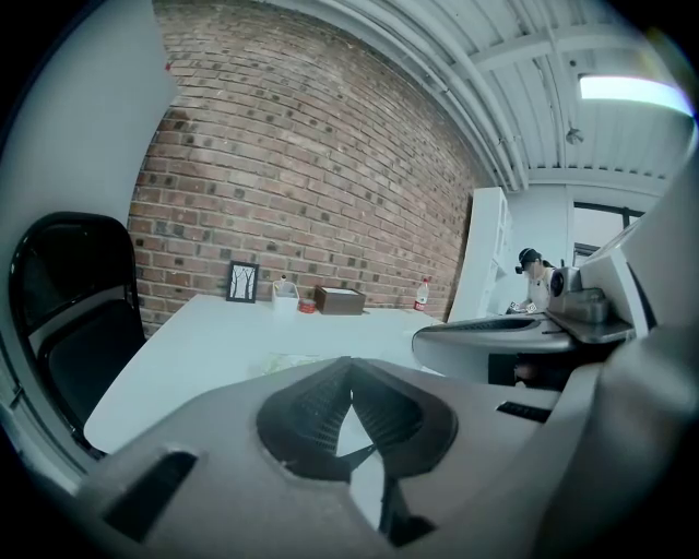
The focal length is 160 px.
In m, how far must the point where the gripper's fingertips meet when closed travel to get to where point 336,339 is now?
0.395

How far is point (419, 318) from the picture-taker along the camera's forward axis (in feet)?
2.895

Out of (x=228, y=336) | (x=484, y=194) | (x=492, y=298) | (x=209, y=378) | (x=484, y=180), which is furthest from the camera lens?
(x=484, y=180)

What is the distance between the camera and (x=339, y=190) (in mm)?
701

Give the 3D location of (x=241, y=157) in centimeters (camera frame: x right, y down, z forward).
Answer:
(-40.7, -45.3, 47.9)

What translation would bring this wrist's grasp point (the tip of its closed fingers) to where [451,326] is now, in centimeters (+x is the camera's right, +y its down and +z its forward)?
(7.2, -1.4, 0.5)

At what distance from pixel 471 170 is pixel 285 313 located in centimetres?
205.7

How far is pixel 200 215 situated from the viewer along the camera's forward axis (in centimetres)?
45.6

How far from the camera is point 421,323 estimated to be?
78.6cm

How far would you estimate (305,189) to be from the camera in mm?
629

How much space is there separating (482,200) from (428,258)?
2.733ft

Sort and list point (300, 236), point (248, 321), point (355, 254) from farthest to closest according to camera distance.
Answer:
point (355, 254)
point (300, 236)
point (248, 321)

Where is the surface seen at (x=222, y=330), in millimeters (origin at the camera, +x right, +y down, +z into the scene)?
(-329, 139, 355)

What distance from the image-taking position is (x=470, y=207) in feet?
4.397

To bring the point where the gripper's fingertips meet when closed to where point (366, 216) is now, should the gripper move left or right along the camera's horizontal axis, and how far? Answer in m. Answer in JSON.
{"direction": "right", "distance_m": 0.078}

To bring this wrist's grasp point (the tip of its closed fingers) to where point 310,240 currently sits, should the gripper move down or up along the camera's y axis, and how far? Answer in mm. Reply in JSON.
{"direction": "up", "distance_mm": 209}

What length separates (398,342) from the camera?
0.537m

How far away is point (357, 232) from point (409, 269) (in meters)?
0.446

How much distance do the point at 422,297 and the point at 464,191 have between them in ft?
3.875

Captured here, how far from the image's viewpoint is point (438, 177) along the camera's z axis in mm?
1029

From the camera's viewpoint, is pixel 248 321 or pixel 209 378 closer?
pixel 209 378

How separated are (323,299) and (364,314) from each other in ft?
0.714

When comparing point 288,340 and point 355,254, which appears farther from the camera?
point 355,254

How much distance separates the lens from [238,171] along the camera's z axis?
0.488m

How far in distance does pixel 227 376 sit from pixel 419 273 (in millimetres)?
1125

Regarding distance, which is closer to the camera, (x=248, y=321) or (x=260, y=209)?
(x=248, y=321)

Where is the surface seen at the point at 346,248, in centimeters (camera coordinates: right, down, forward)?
(-1.2, -13.7, 77.8)
